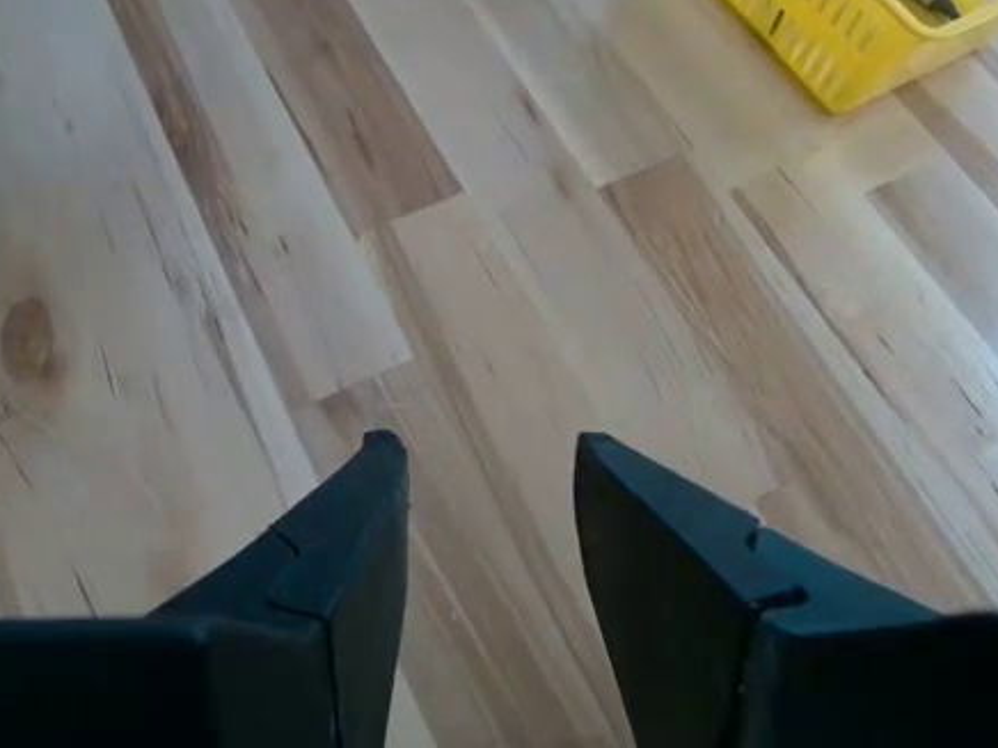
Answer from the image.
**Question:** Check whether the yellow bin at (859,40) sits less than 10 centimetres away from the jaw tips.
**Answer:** No.

